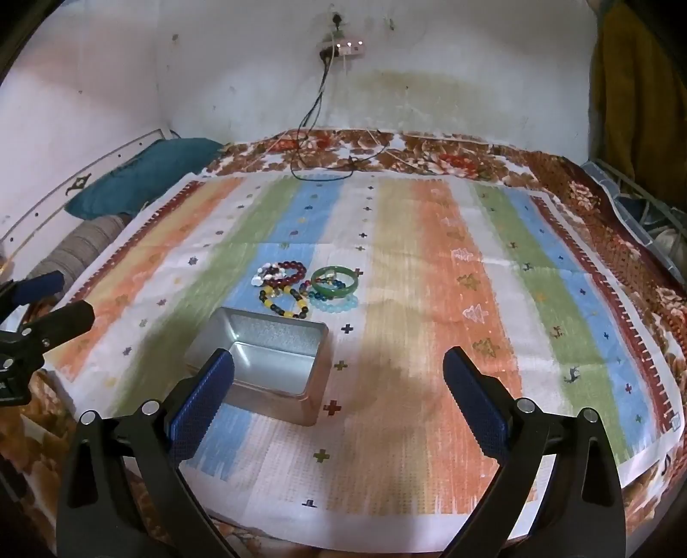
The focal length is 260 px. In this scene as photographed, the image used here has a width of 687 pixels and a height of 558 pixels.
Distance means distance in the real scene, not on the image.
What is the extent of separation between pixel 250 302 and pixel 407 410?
27.6cm

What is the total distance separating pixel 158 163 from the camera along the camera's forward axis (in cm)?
75.9

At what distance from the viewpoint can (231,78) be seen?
2.795 ft

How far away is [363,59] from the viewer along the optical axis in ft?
2.481

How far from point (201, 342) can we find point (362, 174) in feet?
2.239

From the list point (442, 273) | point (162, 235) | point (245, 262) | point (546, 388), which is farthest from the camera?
point (162, 235)

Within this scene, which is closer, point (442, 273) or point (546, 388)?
point (546, 388)

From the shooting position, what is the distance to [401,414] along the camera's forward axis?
253mm

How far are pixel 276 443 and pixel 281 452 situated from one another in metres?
0.013

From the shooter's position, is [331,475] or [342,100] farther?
[342,100]

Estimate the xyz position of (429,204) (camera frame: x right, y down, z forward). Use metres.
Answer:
(0.217, -0.191, 0.617)

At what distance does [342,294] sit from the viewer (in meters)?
0.393

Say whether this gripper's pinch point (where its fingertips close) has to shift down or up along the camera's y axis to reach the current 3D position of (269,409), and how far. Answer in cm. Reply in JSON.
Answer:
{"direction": "down", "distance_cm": 9.3}

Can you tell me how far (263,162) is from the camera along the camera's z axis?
0.891 meters

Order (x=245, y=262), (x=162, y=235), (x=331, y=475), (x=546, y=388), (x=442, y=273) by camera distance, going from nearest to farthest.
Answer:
(x=331, y=475) < (x=546, y=388) < (x=442, y=273) < (x=245, y=262) < (x=162, y=235)

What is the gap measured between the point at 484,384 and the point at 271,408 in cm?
21.8

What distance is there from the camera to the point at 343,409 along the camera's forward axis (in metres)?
0.261

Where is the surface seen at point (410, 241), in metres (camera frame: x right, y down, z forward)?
(0.130, -0.077, 0.496)

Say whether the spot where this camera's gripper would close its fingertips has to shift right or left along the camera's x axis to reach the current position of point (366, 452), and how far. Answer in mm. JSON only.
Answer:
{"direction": "right", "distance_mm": 23}

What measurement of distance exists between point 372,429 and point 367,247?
32.3 cm

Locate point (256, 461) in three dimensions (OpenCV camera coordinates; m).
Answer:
(-0.086, 0.179, 0.207)

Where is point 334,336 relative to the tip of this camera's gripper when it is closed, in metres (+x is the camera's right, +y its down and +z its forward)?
(-0.012, 0.037, 0.212)

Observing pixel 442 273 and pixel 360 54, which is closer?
pixel 442 273

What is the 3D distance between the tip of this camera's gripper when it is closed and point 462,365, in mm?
59

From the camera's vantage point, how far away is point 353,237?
1.675ft

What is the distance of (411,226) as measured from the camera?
538mm

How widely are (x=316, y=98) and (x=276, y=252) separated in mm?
805
